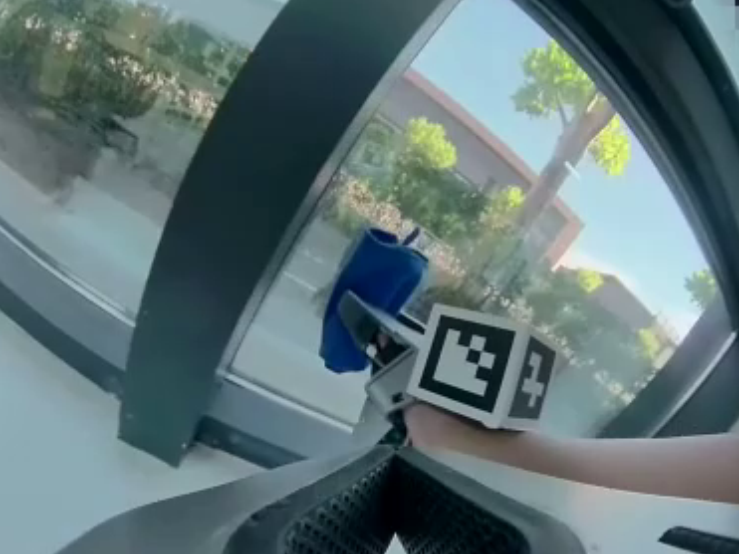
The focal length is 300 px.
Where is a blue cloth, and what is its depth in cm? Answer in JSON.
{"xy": [383, 270], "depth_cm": 27.4}
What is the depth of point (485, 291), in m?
0.452
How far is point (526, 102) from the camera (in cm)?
30.0
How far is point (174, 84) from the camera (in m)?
0.243
